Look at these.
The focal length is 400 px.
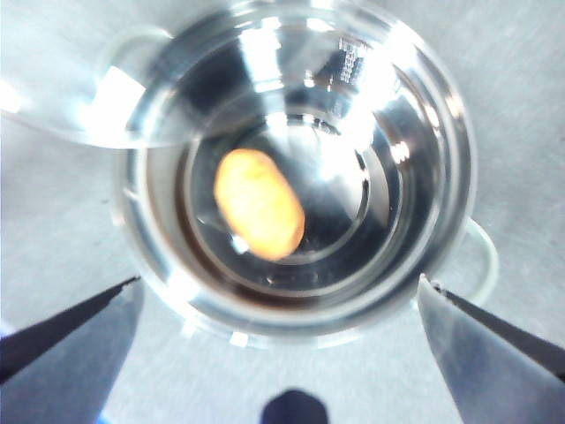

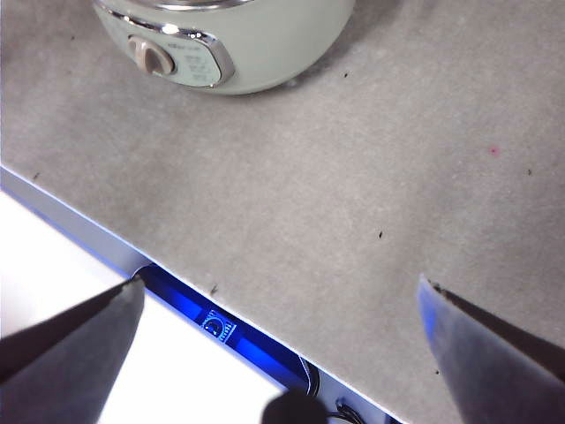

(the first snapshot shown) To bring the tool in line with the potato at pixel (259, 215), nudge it left.
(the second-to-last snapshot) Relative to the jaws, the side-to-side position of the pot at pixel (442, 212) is 103mm to the right.
